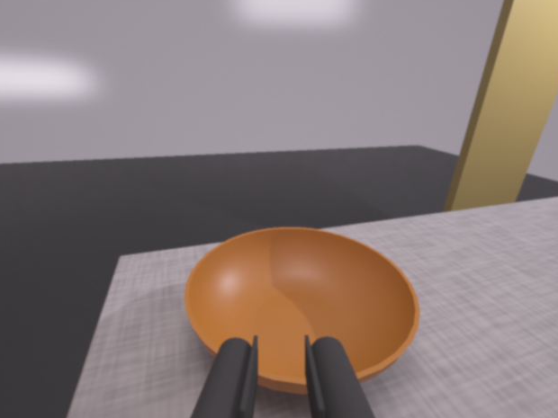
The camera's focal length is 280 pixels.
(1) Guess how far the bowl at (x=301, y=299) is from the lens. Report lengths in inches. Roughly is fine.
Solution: 11 in
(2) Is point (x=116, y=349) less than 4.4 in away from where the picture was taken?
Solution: Nope
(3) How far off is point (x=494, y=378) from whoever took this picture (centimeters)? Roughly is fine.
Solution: 20 cm
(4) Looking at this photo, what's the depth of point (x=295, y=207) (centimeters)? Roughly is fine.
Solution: 267 cm
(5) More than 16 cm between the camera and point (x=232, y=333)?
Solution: Yep
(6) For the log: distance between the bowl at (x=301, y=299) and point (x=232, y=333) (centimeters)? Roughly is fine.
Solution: 8 cm
